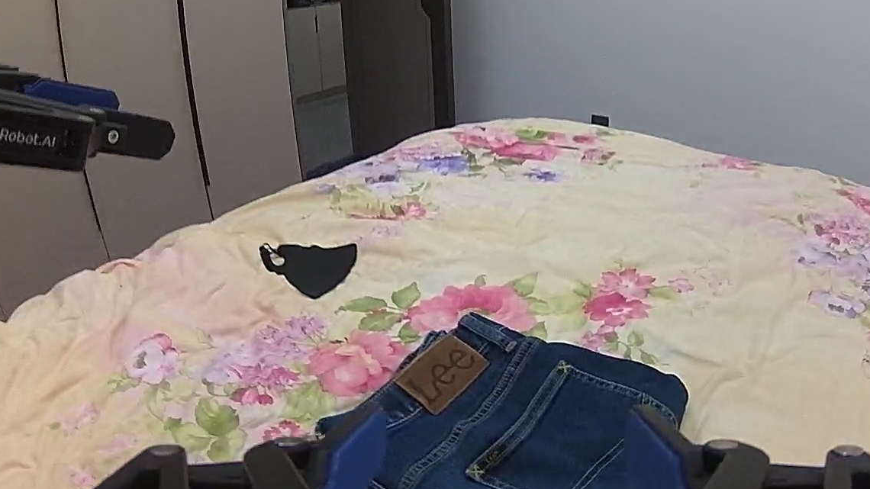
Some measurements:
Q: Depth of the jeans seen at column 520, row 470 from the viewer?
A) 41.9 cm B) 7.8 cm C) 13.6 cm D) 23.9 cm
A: A
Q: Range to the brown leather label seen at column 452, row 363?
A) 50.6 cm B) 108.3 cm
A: A
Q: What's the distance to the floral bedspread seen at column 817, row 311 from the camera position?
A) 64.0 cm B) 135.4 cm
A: A
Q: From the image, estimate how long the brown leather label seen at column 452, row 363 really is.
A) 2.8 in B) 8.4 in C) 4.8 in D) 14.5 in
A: A
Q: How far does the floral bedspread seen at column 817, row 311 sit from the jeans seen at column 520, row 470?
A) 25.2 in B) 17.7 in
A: B
